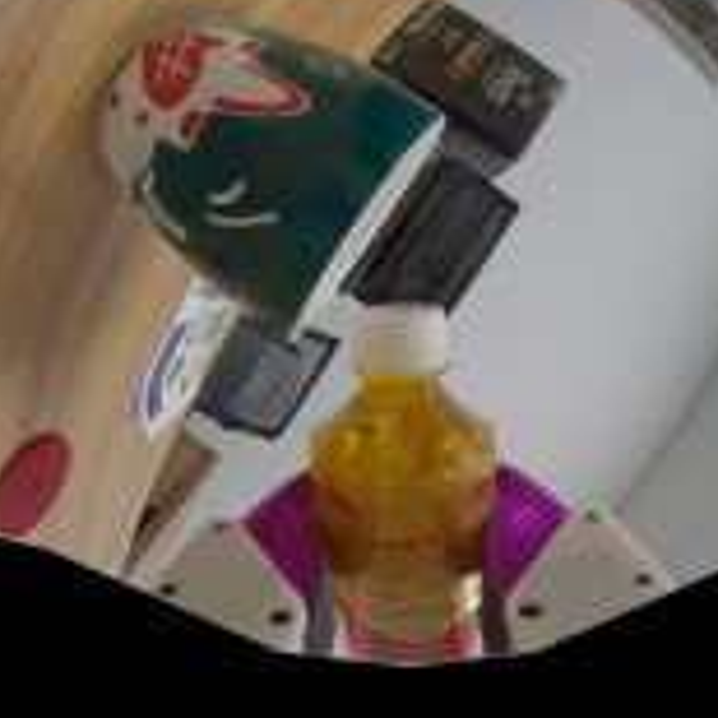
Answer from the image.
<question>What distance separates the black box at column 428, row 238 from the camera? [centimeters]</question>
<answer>28.0 centimeters</answer>
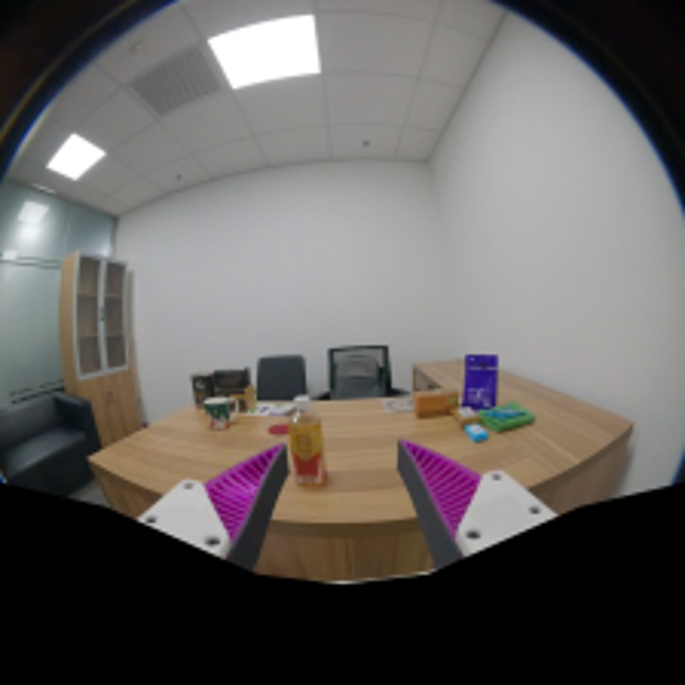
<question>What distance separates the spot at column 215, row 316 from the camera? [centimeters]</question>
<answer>213.6 centimeters</answer>
